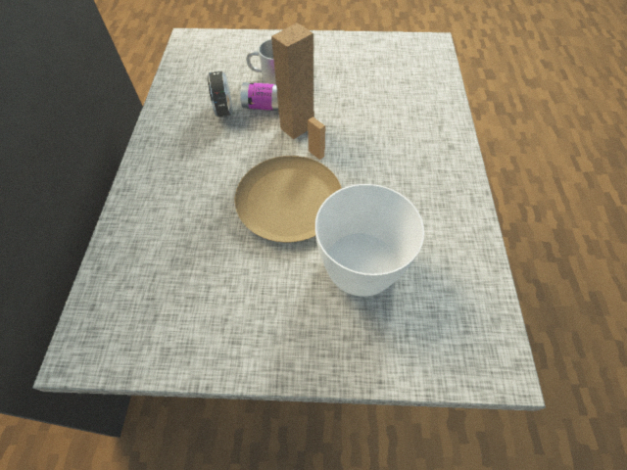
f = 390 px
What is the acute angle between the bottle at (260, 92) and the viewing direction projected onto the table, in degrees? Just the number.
83
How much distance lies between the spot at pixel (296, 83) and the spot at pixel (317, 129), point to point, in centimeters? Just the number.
8.6
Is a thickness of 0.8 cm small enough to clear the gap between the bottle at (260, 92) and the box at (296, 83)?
Yes.
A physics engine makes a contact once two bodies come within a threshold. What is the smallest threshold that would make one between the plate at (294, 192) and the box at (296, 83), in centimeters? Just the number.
5.7
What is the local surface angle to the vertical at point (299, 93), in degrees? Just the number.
0
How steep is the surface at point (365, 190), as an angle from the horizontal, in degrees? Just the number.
86
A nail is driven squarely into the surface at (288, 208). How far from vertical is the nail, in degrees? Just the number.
0
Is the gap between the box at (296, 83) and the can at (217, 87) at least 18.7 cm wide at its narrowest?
No.
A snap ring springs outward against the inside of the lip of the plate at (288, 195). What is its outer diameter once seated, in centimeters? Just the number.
18.6
